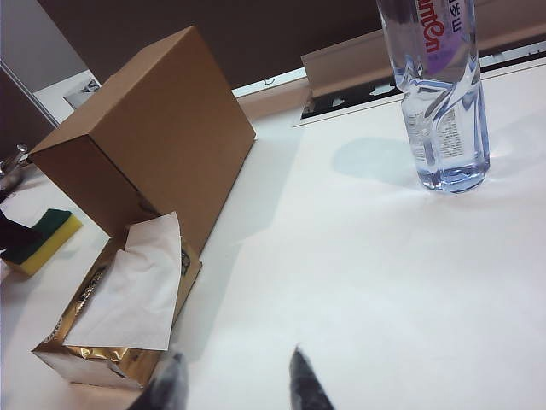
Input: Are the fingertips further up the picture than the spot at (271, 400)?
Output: yes
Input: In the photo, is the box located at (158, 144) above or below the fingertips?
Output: above
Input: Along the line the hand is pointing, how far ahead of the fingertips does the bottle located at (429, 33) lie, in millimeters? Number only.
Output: 223
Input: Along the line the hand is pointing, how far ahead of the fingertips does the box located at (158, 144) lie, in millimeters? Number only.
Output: 304
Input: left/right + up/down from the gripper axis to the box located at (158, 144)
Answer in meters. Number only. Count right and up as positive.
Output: [-0.119, -0.074]
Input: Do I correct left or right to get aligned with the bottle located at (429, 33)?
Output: right
